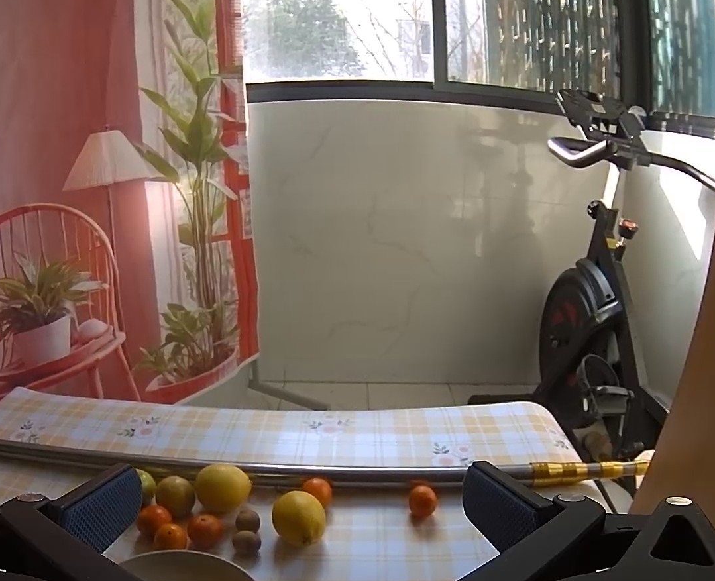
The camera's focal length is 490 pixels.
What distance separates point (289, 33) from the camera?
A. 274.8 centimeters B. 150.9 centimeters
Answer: B
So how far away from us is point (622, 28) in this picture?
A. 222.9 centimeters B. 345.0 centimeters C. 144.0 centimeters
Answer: C
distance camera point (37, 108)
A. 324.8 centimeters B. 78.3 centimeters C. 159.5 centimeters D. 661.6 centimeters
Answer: B
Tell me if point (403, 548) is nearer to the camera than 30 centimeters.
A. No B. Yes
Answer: A
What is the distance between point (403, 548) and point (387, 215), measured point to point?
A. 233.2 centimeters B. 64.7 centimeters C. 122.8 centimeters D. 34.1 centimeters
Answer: C
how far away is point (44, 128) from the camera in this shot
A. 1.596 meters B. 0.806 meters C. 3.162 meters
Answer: B
